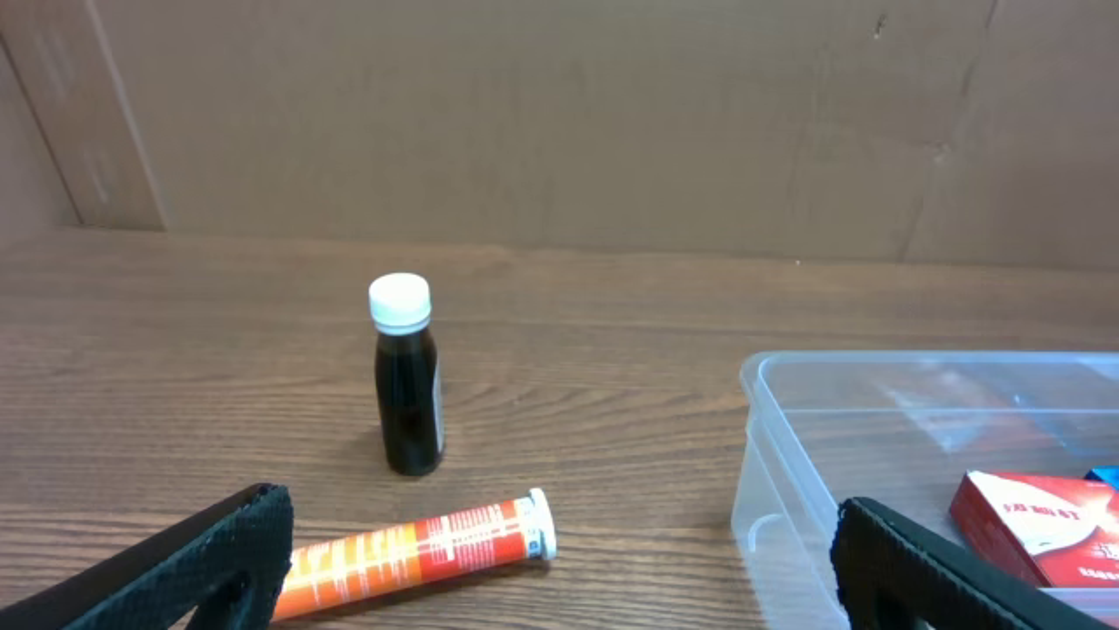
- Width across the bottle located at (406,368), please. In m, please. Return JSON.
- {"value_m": 0.031}
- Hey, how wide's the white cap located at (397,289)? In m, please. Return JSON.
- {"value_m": 0.029}
